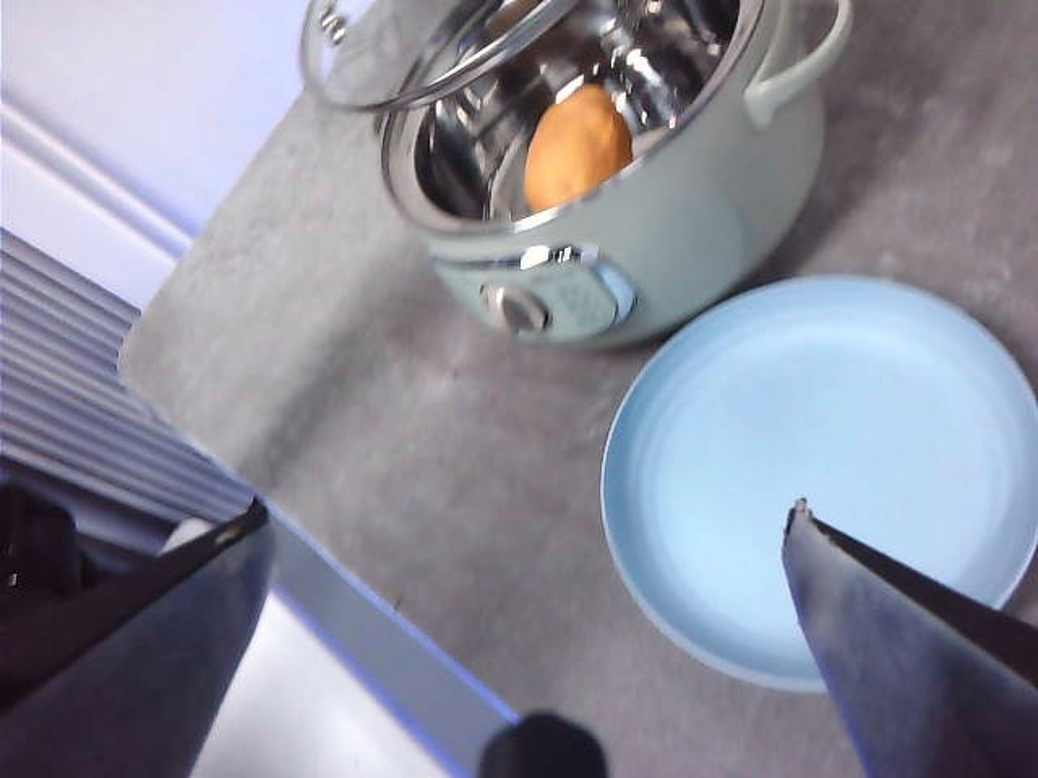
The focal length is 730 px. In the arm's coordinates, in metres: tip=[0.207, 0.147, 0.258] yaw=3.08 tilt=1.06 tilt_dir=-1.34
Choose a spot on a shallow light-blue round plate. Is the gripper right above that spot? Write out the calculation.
Shallow light-blue round plate: pixel (852, 393)
Going straight down, the gripper lands at: (793, 750)
Offset right in the picture ≈ 0.062 m
Offset up in the picture ≈ 0.157 m
Picture right, in the arm's axes = (cos(yaw), sin(yaw)) = (cos(3.08), sin(3.08)) = (-0.998, 0.062)
Picture up, in the arm's axes = (-sin(yaw), cos(yaw)) = (-0.062, -0.998)
Move = offset right × picture right + offset up × picture up = 0.062 × (-0.998, 0.062) + 0.157 × (-0.062, -0.998) = (-0.072, -0.153) m
New position = tip + move = (0.207, 0.147) + (-0.072, -0.153) = (0.135, -0.006) m
Length of the move = √((-0.072)² + (-0.153)²) = 0.169 m
Lined up (within 0.02 m)? 0.169 ≥ 0.02, so no
